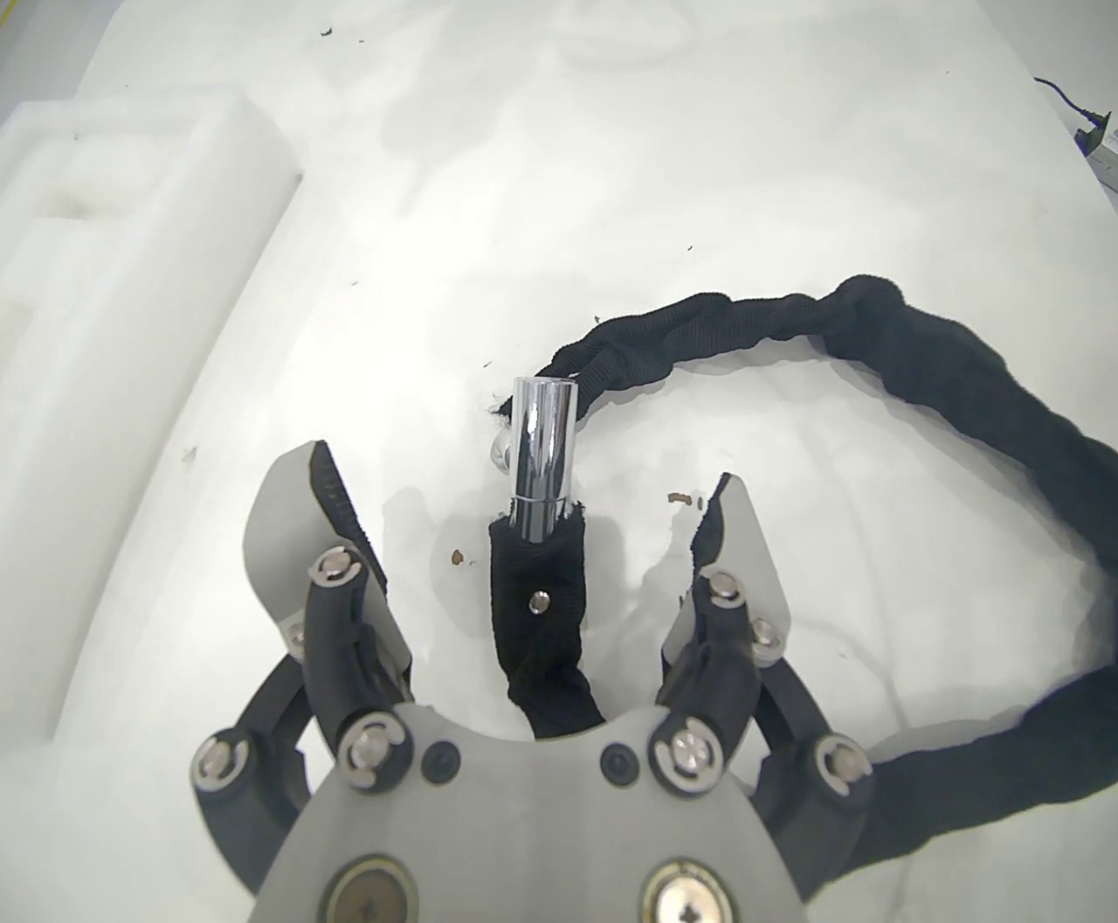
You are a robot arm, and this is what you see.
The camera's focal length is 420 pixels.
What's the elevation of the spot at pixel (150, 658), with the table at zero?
approx. 0.0 centimeters
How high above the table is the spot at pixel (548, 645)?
approx. 2.1 centimeters
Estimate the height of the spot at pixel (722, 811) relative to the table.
approx. 8.2 centimeters
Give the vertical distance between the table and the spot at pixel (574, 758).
approx. 8.1 centimeters
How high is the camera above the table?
approx. 14.8 centimeters
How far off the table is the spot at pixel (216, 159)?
approx. 3.6 centimeters
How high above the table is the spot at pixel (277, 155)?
approx. 1.6 centimeters
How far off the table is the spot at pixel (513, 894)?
approx. 9.2 centimeters
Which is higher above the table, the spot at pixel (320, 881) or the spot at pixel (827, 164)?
the spot at pixel (320, 881)
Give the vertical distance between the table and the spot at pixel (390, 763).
approx. 8.7 centimeters
